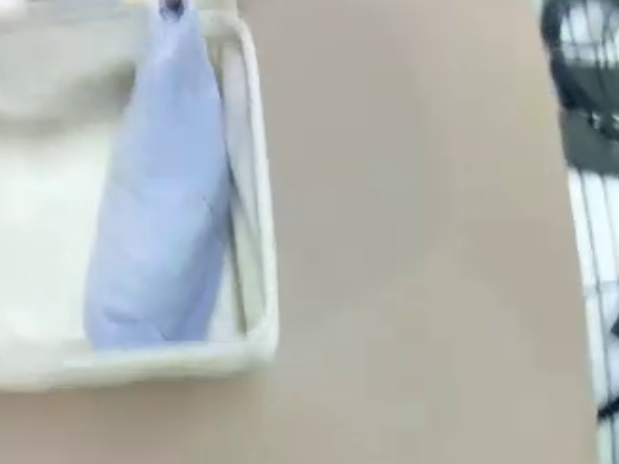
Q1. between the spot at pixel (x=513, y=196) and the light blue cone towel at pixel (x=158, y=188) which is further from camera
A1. the spot at pixel (x=513, y=196)

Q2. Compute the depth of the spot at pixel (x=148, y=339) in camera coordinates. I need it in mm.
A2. 448 millimetres

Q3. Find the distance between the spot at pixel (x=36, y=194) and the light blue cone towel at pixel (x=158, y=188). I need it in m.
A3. 0.167 metres

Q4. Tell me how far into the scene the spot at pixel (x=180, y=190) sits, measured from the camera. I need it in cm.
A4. 41.6 centimetres

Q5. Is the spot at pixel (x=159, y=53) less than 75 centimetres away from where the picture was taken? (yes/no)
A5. yes

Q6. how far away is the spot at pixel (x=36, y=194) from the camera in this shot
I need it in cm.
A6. 52.0 centimetres

